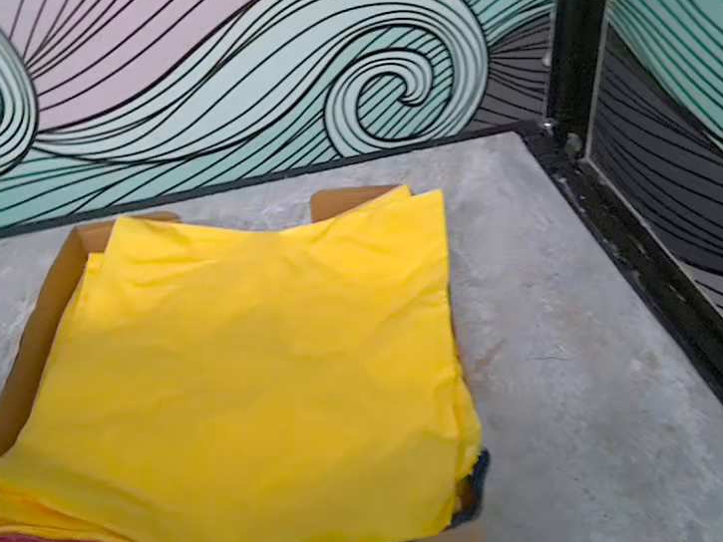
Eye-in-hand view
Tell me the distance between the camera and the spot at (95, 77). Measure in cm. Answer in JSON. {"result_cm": 49.5}
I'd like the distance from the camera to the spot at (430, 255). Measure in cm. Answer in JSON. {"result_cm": 35.7}
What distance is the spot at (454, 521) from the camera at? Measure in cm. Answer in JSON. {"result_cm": 25.2}
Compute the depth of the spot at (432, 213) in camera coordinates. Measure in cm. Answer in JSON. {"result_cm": 37.2}
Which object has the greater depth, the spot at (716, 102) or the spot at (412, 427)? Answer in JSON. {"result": "spot at (716, 102)"}
